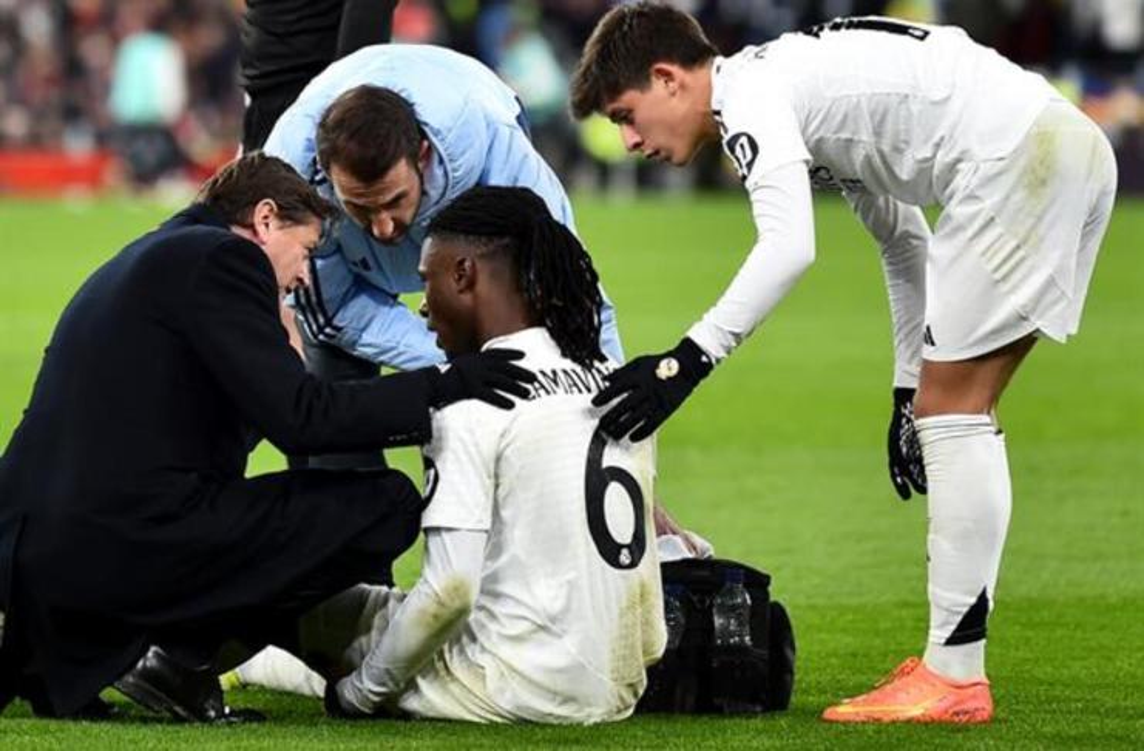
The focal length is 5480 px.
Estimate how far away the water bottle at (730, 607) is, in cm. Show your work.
Endpoints: (729, 561), (730, 653)
Real span ≈ 21.2 cm
Span in pixels = √((730 - 729)² + (653 - 561)²) = 92 px
Depth = focal length × real span / span in pixels = 5480 × 21.2 / 92 = 1262.8 cm
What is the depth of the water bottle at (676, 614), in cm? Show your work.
Endpoints: (673, 586), (676, 649)
Real span ≈ 14.8 cm
Span in pixels = √((676 - 673)² + (649 - 586)²) = 63 px
Depth = focal length × real span / span in pixels = 5480 × 14.8 / 63 = 1287.4 cm
